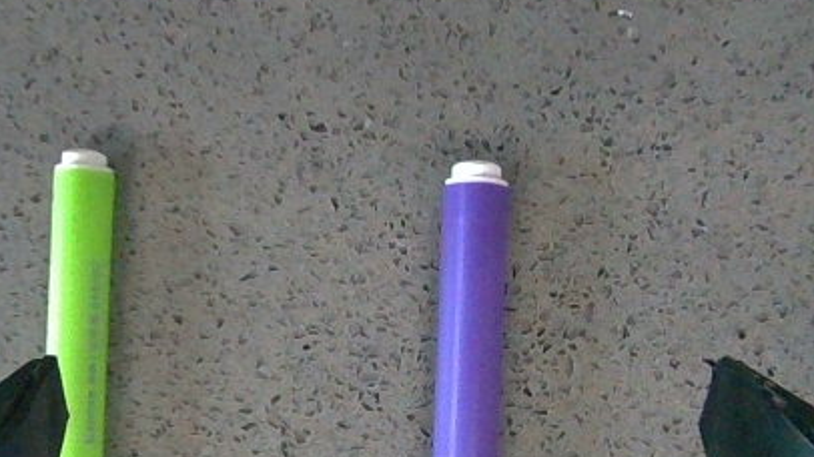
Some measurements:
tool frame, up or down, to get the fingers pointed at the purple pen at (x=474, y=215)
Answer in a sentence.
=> For pointing at the purple pen at (x=474, y=215), the required vertical shift in the gripper frame is down.
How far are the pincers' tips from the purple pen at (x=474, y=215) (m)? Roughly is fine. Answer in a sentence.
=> From the end effector fingertips to the purple pen at (x=474, y=215) it is 0.09 m.
